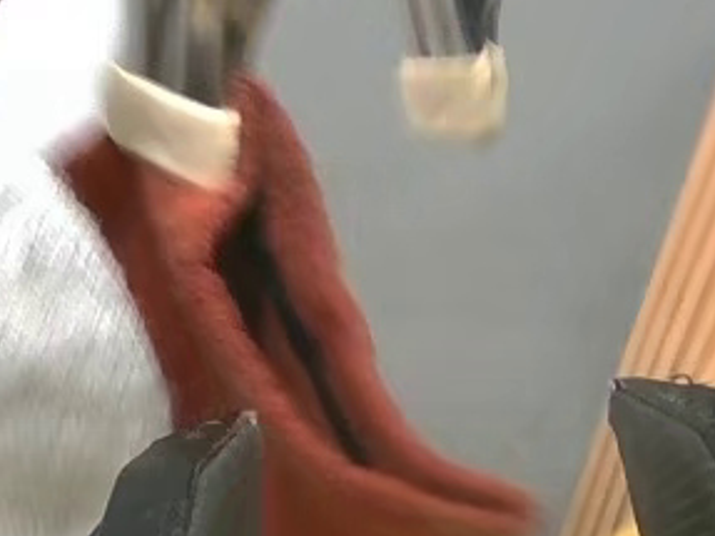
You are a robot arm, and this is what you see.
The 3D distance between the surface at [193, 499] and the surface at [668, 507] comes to 4.4cm.
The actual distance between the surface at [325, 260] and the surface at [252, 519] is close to 4.4cm.
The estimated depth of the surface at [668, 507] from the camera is 8.9cm.
